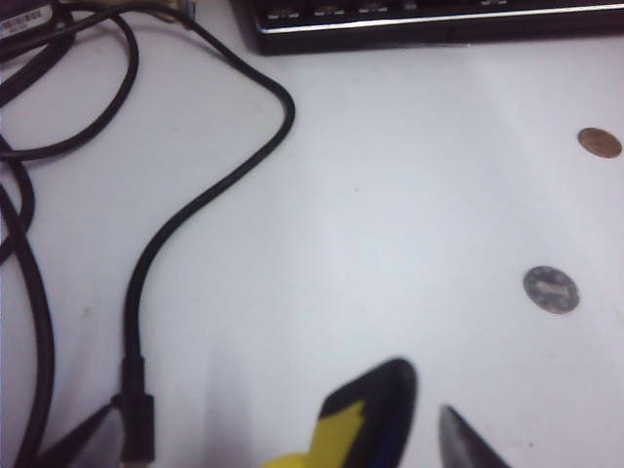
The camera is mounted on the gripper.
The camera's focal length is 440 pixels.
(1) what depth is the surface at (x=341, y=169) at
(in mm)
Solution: 185mm
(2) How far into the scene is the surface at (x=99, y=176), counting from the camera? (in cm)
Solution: 16.9cm
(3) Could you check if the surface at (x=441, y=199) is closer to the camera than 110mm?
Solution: No
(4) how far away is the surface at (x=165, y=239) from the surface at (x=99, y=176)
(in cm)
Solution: 4.1cm
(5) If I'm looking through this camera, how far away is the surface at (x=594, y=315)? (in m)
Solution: 0.152m
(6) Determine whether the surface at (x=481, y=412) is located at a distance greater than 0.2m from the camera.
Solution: No
